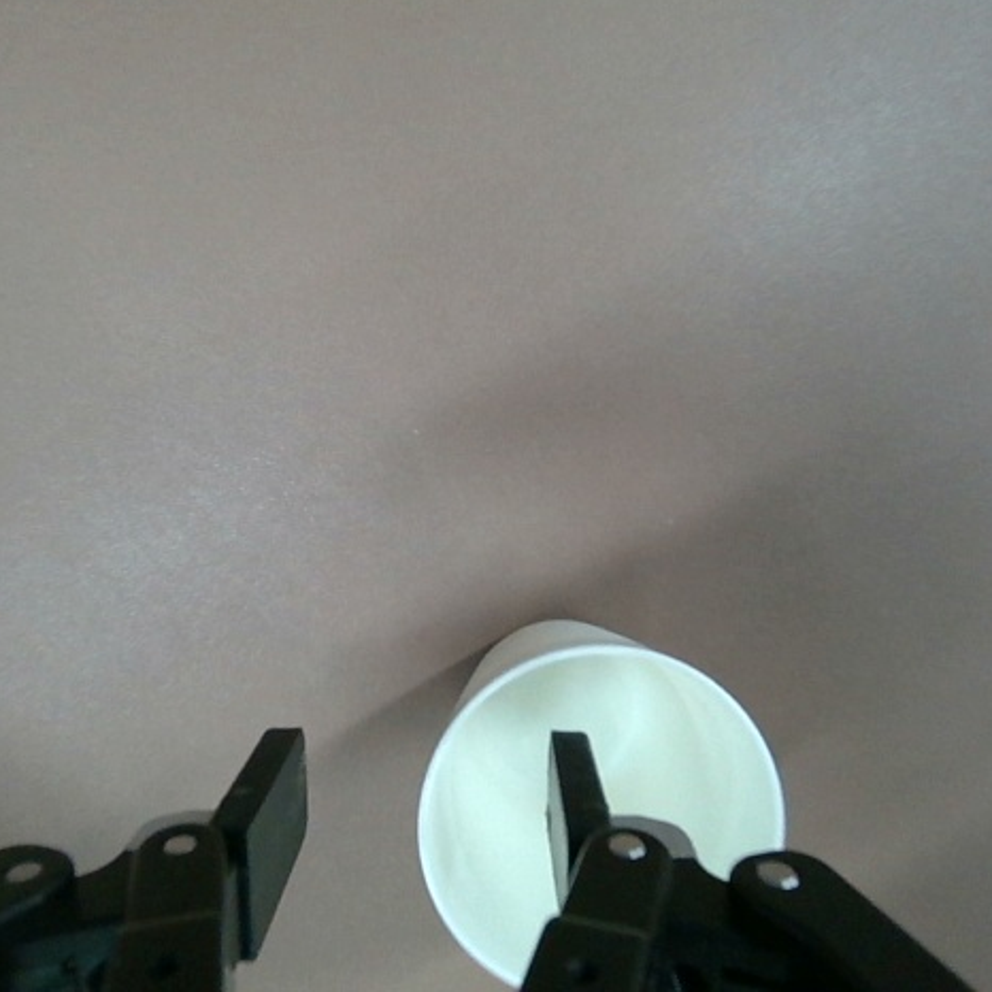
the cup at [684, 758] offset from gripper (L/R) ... Right: 66 millimeters
